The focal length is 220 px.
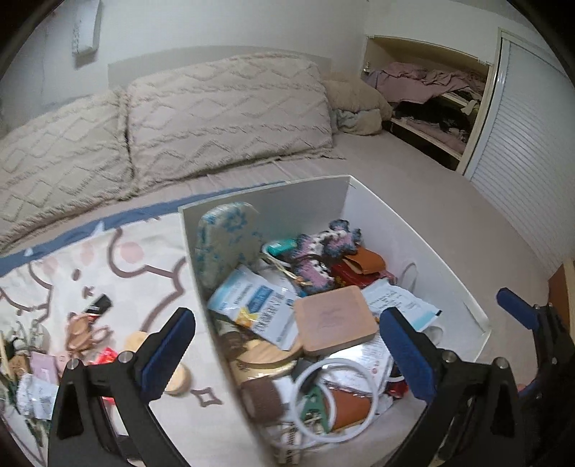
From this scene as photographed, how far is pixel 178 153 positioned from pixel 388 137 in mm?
980

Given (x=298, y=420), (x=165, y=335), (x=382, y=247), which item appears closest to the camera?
(x=165, y=335)

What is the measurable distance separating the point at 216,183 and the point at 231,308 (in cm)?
39.2

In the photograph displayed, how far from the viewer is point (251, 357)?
0.195 m

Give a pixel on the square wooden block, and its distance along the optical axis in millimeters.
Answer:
[335,320], 201 millimeters

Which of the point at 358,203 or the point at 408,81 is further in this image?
the point at 408,81

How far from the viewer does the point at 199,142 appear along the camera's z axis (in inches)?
20.26

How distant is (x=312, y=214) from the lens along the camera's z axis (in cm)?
34.3

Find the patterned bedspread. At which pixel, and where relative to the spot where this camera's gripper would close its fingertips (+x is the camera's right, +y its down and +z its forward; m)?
[136,259], offset (-0.245, -0.014, 0.174)

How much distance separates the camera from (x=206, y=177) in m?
0.540

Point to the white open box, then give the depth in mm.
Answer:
[402,230], 264 mm

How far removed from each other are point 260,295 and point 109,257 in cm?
28.4

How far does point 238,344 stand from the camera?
204 millimetres

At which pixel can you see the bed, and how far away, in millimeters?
(449,200), 585 millimeters

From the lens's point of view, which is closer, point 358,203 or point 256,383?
point 256,383

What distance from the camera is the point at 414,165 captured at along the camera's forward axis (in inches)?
29.05

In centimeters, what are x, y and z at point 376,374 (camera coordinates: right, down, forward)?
(8.9, 12.6, 17.7)

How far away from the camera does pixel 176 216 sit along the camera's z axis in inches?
13.66

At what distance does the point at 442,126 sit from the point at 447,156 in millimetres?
204

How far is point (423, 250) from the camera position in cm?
24.0

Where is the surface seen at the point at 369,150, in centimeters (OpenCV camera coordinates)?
(33.6, -38.2, 77.5)
